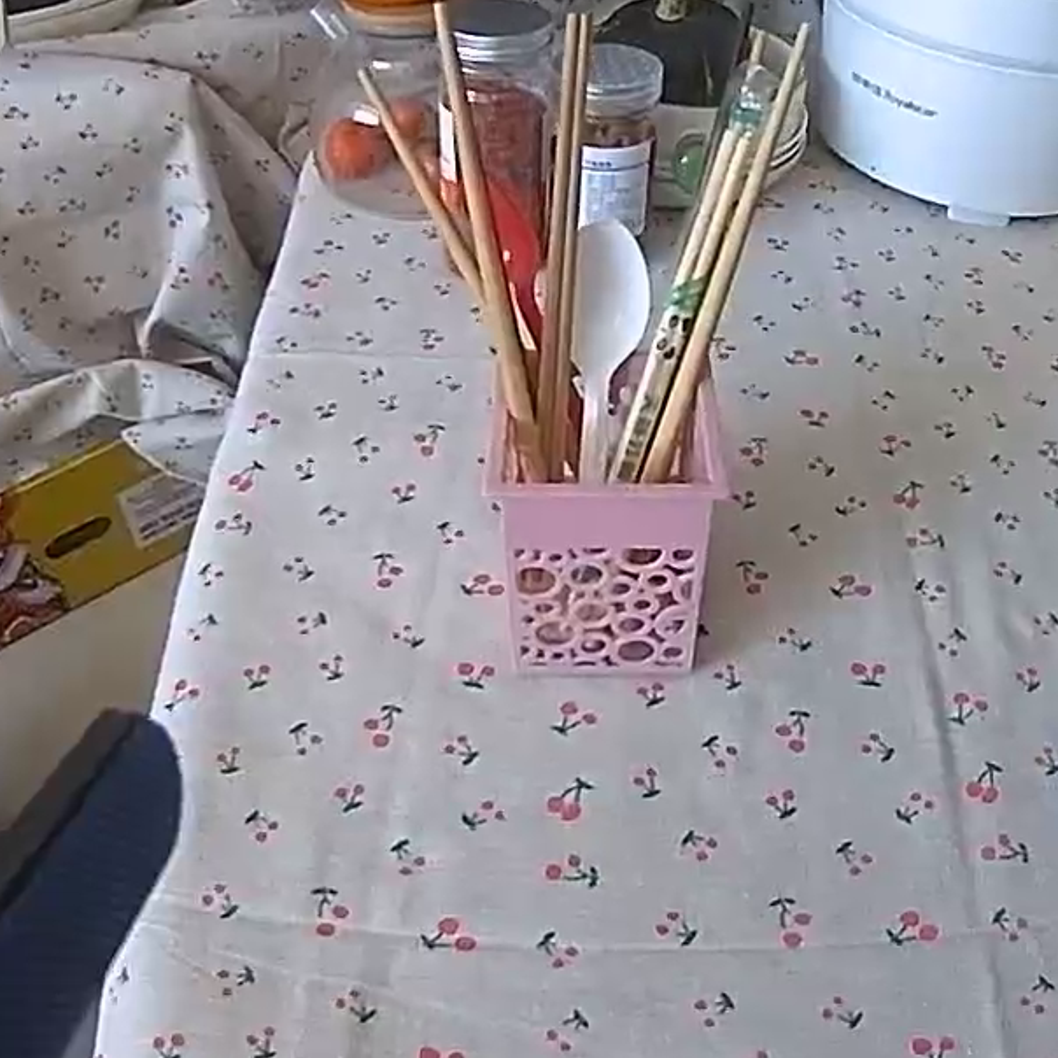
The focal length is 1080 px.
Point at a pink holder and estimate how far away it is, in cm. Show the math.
Location: (608, 561)
Edge pixels: (502, 549), (709, 522)
Apparent size = sqrt((709 - 502)^2 + (549 - 522)^2) = 209 px
Actual size: about 6.9 cm
Distance = focal length * actual size / apparent size = 1080 * 6.9 / 209 = 35.7 cm
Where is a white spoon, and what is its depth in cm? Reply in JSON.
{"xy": [608, 261], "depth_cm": 37.3}
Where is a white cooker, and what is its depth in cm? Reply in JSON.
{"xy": [980, 72], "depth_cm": 59.0}
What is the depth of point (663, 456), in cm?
37.8
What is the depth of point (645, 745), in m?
0.377
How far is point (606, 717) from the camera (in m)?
0.386
